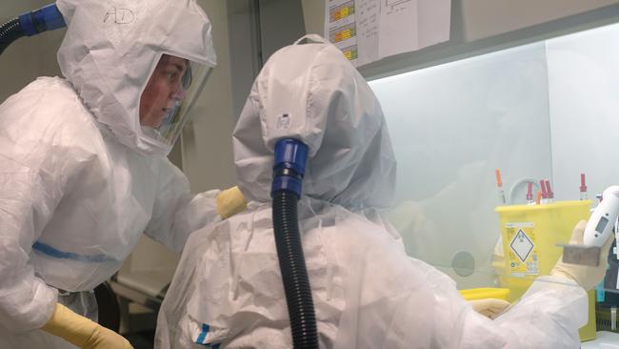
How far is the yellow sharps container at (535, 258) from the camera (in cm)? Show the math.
Edge pixels: (582, 200), (582, 341)
Real span ~ 32.3 cm
Apparent span = 341 - 200 = 141 px
Focal length ~ 540 px
Depth = focal length * real span / apparent span = 540 * 32.3 / 141 = 123.7 cm
